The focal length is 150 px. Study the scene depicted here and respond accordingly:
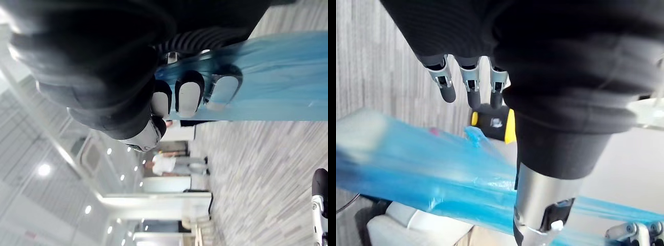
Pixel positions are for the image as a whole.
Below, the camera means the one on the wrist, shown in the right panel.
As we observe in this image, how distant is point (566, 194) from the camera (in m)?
0.073

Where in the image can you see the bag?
(438, 180)

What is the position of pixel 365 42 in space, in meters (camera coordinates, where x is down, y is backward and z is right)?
(-0.317, -0.575, -0.518)

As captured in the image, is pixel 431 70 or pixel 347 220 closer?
pixel 431 70

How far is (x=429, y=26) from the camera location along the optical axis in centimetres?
6.3

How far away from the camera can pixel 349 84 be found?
558mm

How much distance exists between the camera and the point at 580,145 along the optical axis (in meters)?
0.061

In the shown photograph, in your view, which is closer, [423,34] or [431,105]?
[423,34]

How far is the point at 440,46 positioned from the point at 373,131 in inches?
7.81

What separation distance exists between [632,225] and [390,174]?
252 millimetres

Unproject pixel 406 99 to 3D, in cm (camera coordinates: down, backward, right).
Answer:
(-14.2, -79.1, -49.4)

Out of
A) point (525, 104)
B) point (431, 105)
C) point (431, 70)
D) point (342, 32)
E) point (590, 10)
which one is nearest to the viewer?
point (590, 10)

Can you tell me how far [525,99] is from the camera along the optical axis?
2.37 inches

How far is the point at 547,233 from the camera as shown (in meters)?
0.088

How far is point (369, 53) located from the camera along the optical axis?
1.963ft

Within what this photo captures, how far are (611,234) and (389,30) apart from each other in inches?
36.20

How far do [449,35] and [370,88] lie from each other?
771mm

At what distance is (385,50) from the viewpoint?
65.0cm
